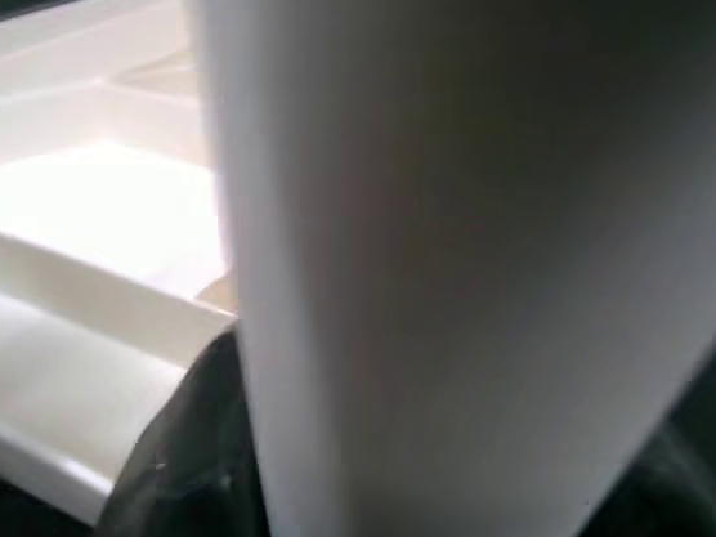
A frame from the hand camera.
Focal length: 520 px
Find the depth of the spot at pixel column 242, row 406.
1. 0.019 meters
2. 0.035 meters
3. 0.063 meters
3.
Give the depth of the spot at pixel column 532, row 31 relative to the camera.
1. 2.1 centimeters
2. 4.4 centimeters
2.
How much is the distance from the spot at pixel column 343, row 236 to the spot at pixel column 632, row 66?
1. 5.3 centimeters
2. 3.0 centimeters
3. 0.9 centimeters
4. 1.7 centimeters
2.
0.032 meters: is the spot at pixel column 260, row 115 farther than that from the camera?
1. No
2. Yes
2.
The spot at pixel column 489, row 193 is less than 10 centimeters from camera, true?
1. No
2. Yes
2.
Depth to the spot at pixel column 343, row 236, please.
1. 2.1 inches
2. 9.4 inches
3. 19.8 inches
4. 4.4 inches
1.
